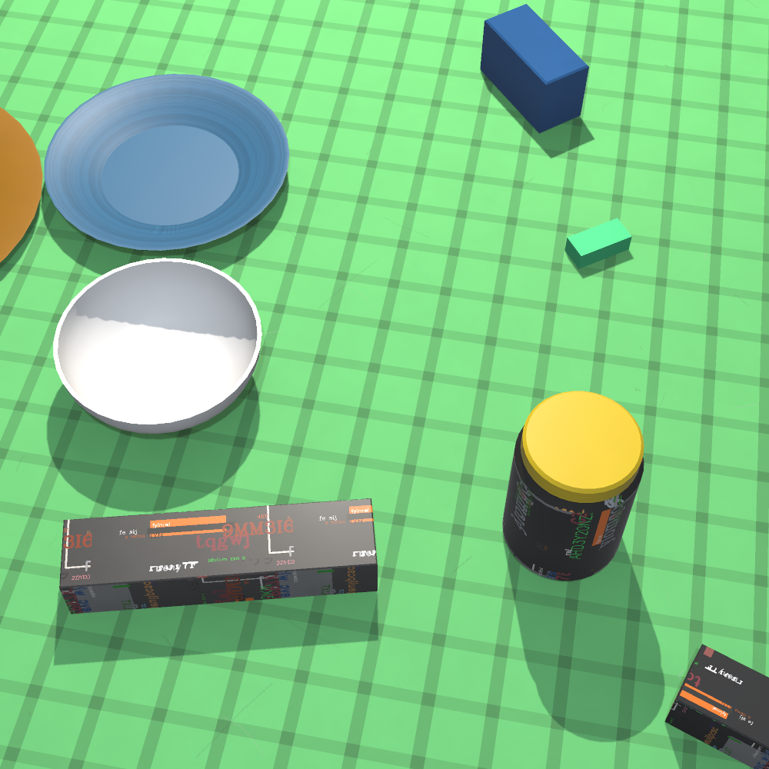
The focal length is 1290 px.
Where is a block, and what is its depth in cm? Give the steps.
Location: (533, 68)
Edge pixels: (488, 18), (578, 115)
Apparent size = sqrt((578 - 488)^2 + (115 - 18)^2) = 132 px
Physical size: about 10.9 cm
Distance = focal length * physical size / apparent size = 1290 * 10.9 / 132 = 106.5 cm
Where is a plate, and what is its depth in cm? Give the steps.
Location: (166, 161)
Edge pixels: (43, 174), (288, 149)
Apparent size = sqrt((288 - 43)^2 + (174 - 149)^2) = 246 px
Physical size: about 19.3 cm
Distance = focal length * physical size / apparent size = 1290 * 19.3 / 246 = 101.2 cm
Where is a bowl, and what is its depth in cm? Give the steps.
Location: (158, 344)
Edge pixels: (54, 346), (260, 346)
Apparent size = 260 - 54 = 206 px
Physical size: about 14.1 cm
Distance = focal length * physical size / apparent size = 1290 * 14.1 / 206 = 88.3 cm
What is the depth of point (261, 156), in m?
1.040
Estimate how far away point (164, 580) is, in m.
0.797
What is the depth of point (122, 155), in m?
1.051
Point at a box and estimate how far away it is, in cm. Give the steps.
Location: (218, 556)
Edge pixels: (61, 567), (375, 545)
Apparent size = sqrt((375 - 61)^2 + (567 - 545)^2) = 315 px
Physical size: about 19.6 cm
Distance = focal length * physical size / apparent size = 1290 * 19.6 / 315 = 80.3 cm
